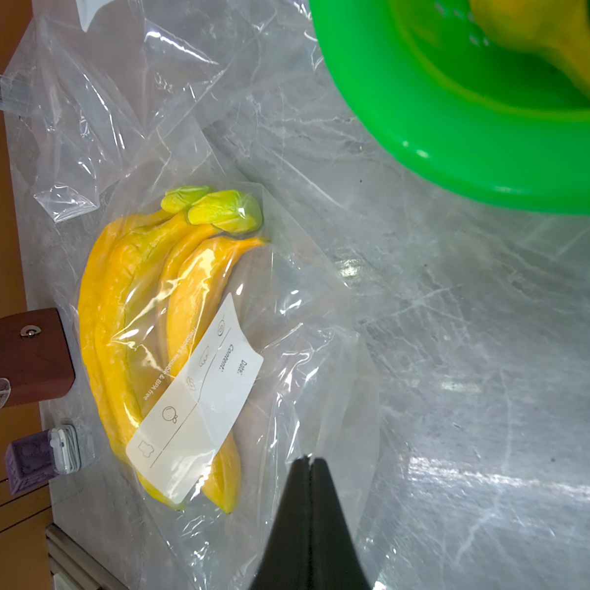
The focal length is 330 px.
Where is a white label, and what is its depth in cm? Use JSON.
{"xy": [174, 445], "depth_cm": 21.2}
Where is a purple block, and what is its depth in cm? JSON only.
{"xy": [30, 459], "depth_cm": 47.6}
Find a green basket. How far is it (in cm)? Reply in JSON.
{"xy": [475, 113], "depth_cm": 6.5}
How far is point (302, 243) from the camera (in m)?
0.21
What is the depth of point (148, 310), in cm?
22.6
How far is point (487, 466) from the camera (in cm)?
15.5
